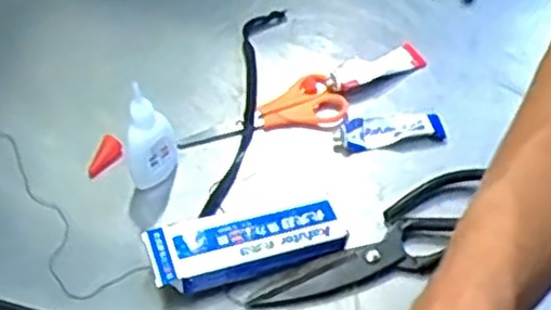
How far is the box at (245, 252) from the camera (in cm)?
49.3
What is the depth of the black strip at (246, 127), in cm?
58.0
